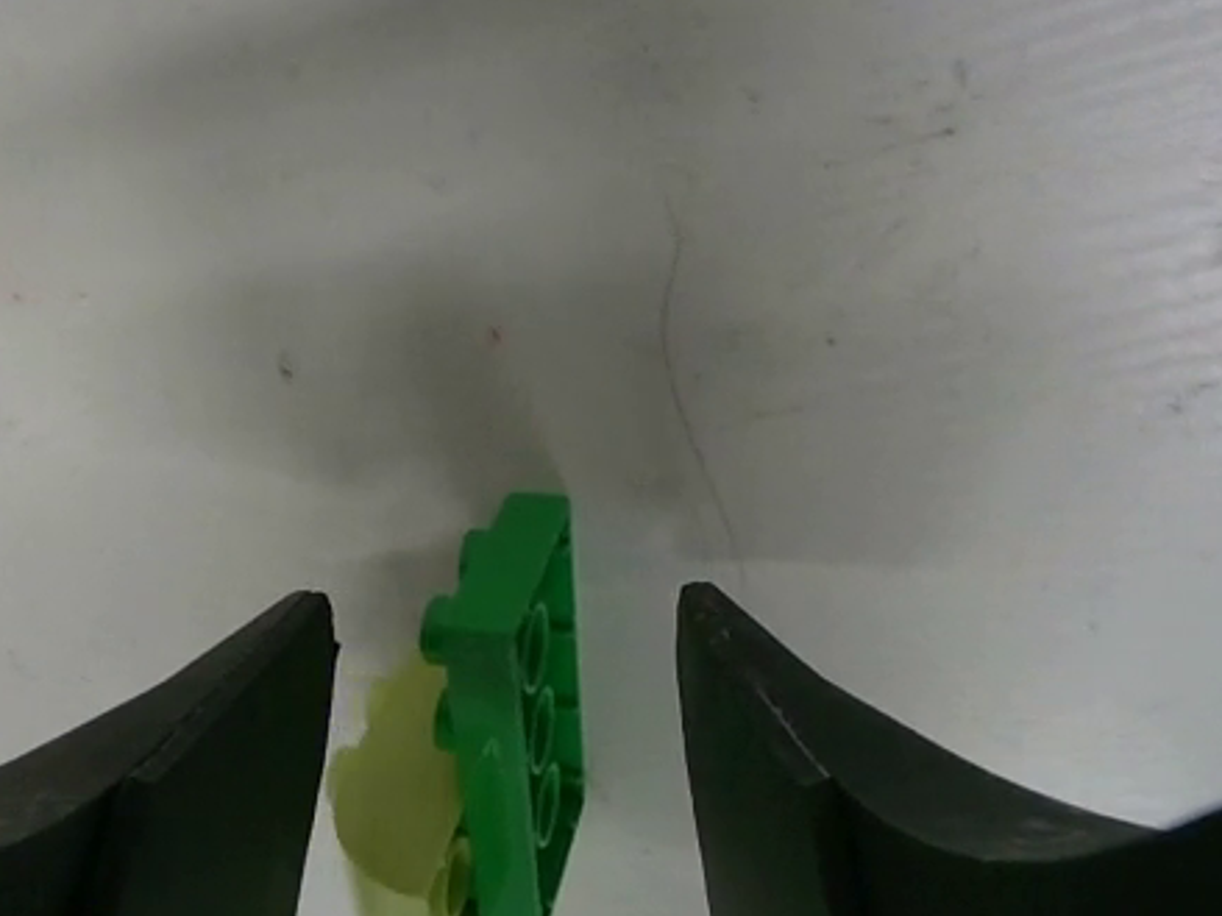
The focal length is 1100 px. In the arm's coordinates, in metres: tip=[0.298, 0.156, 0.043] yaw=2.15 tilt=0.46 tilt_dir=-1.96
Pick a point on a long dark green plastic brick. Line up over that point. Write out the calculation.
Long dark green plastic brick: at (496, 633)
Spot straight below the gripper: (504, 609)
Gap right in the picture ≈ 0.004 m
Gap up in the picture ≈ 0.006 m (as if seen from straight overhead; perspective puts the point's pixel below the landing spot)
Picture right, in the arm's axes = (cos(yaw), sin(yaw)) = (cos(2.15), sin(2.15)) = (-0.547, 0.837)
Picture up, in the arm's axes = (-sin(yaw), cos(yaw)) = (-0.837, -0.547)
Move = gap right * picture right + gap up * picture up = 0.004 * (-0.547, 0.837) + 0.006 * (-0.837, -0.547) = (-0.007, 0.000) m
New position = tip + move = (0.298, 0.156) + (-0.007, 0.000) = (0.291, 0.156) m
Distance to move = sqrt((-0.007)^2 + 0.000^2) = 0.007 m
Lined up already (within 0.02 m)? 0.007 < 0.02, so yes
